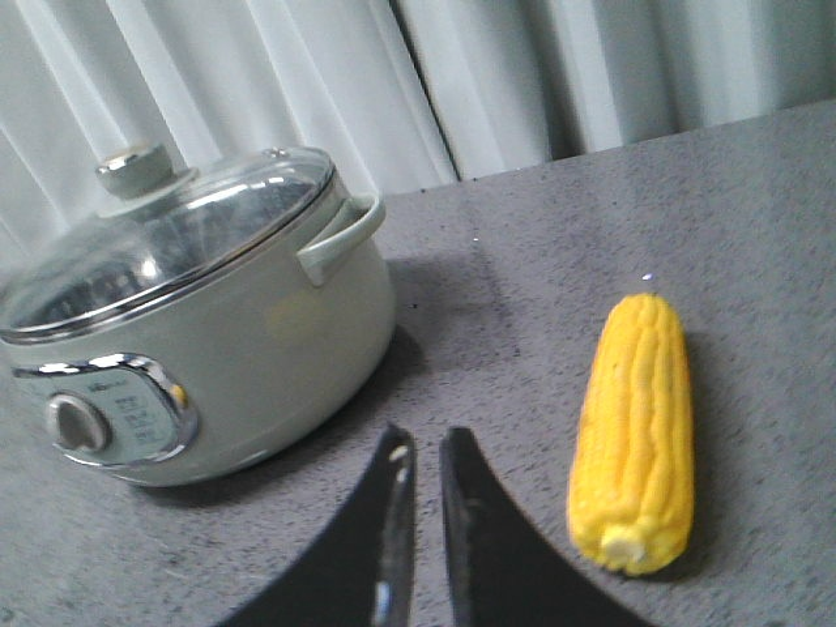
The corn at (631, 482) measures 4.6 cm across.
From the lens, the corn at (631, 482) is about 24.8 cm away.
